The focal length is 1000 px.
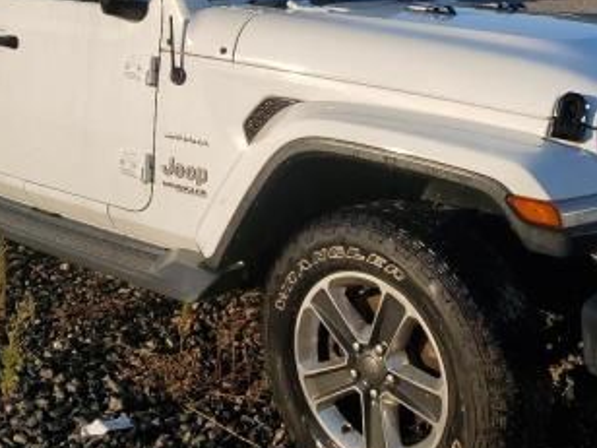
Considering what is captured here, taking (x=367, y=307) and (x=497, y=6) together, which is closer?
(x=367, y=307)

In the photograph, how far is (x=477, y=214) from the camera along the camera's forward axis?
299cm

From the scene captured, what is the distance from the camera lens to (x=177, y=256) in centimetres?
342

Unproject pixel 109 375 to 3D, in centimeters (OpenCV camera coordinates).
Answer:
(-72, 57, 383)

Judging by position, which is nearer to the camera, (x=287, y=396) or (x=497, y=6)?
(x=287, y=396)

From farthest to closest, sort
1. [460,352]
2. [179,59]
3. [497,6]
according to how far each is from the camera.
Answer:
[497,6] → [179,59] → [460,352]

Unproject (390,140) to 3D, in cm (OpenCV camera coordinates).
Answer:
(26, -23, 279)

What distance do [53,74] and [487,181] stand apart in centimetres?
181

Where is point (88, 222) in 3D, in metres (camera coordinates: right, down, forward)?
(-0.81, -0.01, 3.80)

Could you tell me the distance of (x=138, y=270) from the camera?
3.41m

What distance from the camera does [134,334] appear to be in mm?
4205

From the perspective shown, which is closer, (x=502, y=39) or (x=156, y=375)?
(x=502, y=39)

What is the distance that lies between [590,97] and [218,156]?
1.18m

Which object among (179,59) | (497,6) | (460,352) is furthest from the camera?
(497,6)

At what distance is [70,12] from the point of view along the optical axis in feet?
11.9

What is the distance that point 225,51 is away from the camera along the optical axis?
3232mm

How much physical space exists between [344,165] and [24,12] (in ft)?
4.95

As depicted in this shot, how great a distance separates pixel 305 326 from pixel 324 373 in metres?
0.15

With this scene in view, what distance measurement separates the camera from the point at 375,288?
299cm

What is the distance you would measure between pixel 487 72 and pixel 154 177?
1248 millimetres

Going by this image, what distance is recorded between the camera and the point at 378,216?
9.43 ft

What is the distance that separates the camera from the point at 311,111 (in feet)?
9.81

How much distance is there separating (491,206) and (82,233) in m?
1.62
